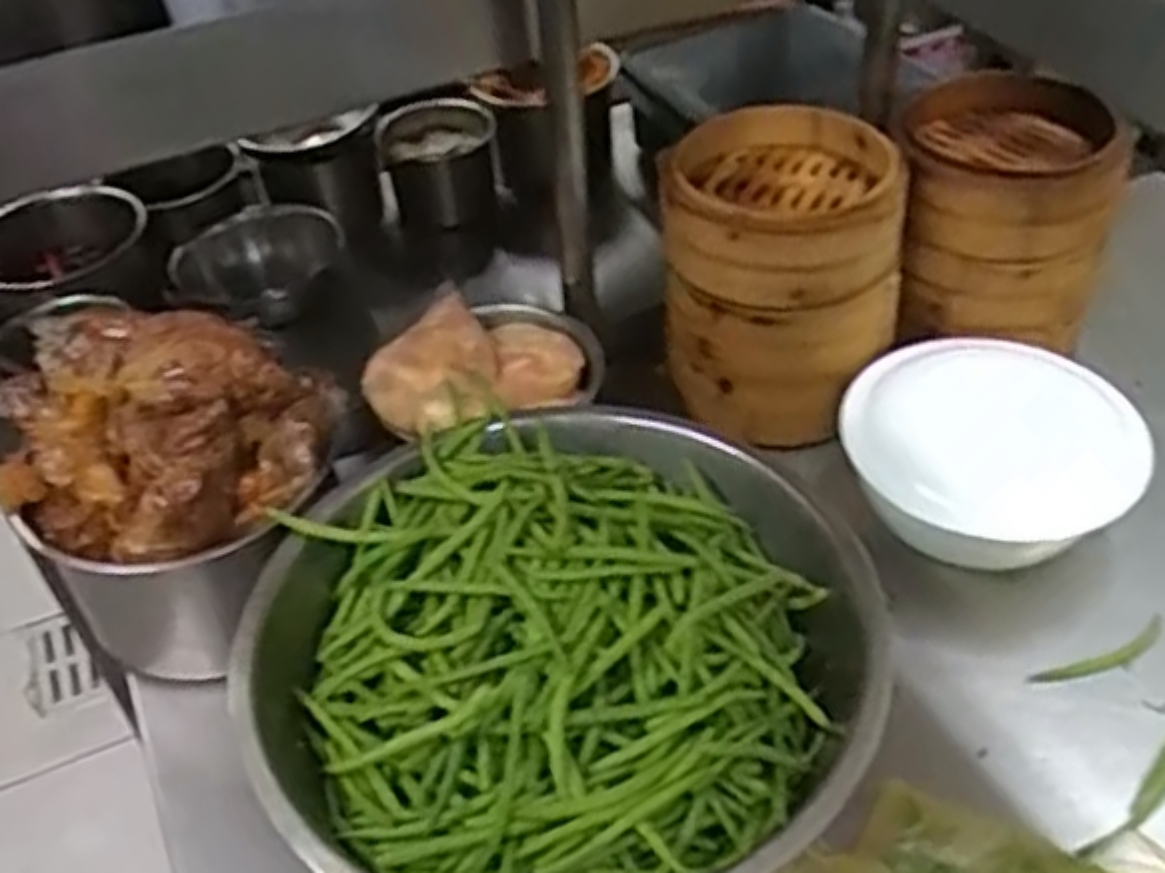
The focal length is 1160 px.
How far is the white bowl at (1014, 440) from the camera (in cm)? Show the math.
Edges: (842, 448), (1154, 448)
Actual span ≈ 21.1 cm
Span in pixels = 1154 - 842 = 312 px
Distance from the camera = focal length × actual span / span in pixels = 1160 × 21.1 / 312 = 78.4 cm
